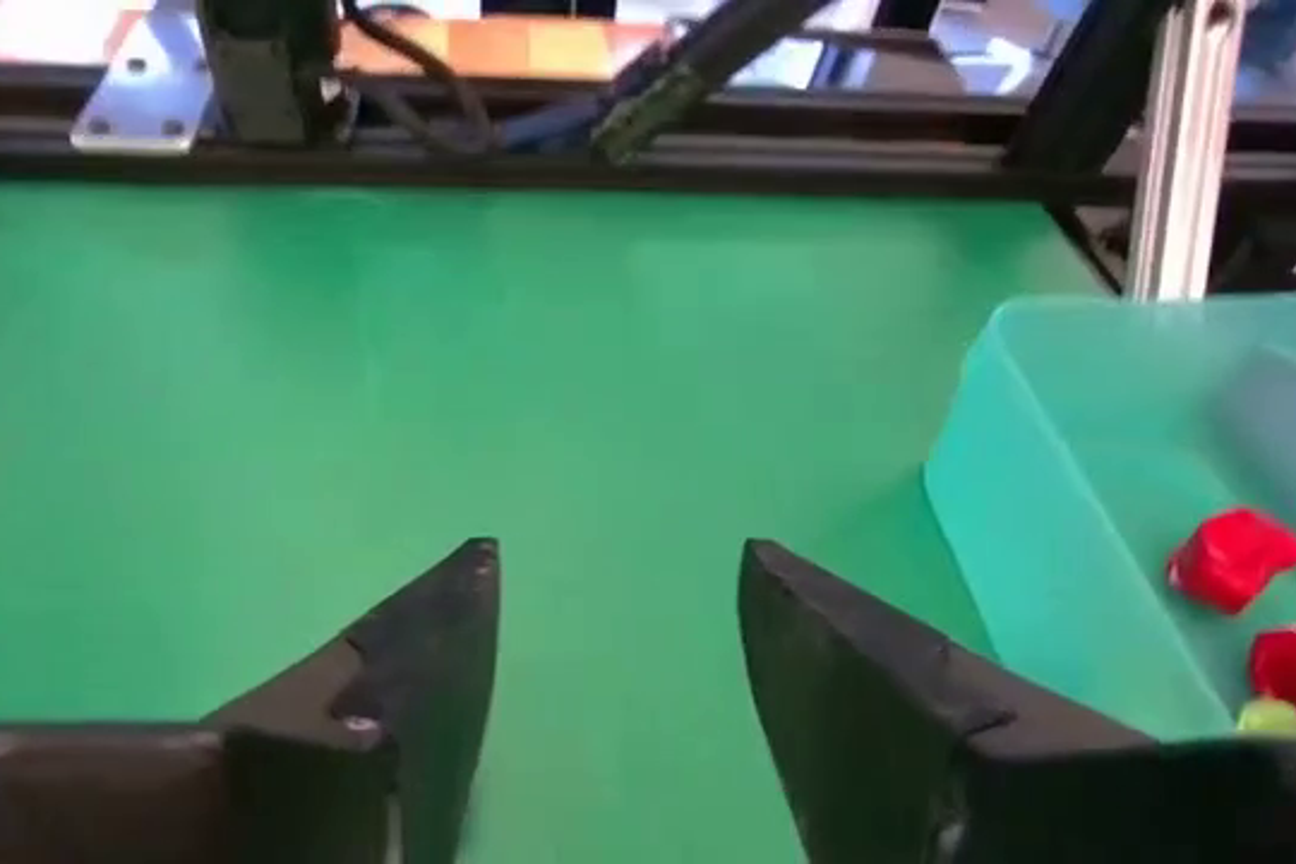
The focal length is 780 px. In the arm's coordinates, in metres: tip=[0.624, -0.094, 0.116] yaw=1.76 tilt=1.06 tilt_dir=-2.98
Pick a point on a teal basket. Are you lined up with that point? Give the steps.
Teal basket: pixel (1129, 428)
Spot straight below the gripper: (566, 809)
Error right in the picture ≈ 0.200 m
Error up in the picture ≈ 0.125 m
Picture right, in the arm's axes = (cos(yaw), sin(yaw)) = (cos(1.76), sin(1.76)) = (-0.188, 0.982)
Picture up, in the arm's axes = (-sin(yaw), cos(yaw)) = (-0.982, -0.188)
Move = error right × picture right + error up × picture up = 0.200 × (-0.188, 0.982) + 0.125 × (-0.982, -0.188) = (-0.160, 0.173) m
Target = tip + move = (0.624, -0.094) + (-0.160, 0.173) = (0.464, 0.079) m
Length of the move = √((-0.160)² + 0.173²) = 0.236 m
Lined up (within 0.02 m)? 0.236 ≥ 0.02, so no
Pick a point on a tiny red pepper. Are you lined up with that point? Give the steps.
Tiny red pepper: pixel (1242, 550)
Spot straight below the gripper: (566, 809)
Error right in the picture ≈ 0.198 m
Error up in the picture ≈ 0.067 m
Picture right, in the arm's axes = (cos(yaw), sin(yaw)) = (cos(1.76), sin(1.76)) = (-0.188, 0.982)
Picture up, in the arm's axes = (-sin(yaw), cos(yaw)) = (-0.982, -0.188)
Move = error right × picture right + error up × picture up = 0.198 × (-0.188, 0.982) + 0.067 × (-0.982, -0.188) = (-0.103, 0.182) m
Target = tip + move = (0.624, -0.094) + (-0.103, 0.182) = (0.521, 0.088) m
Length of the move = √((-0.103)² + 0.182²) = 0.209 m
Lined up (within 0.02 m)? 0.209 ≥ 0.02, so no
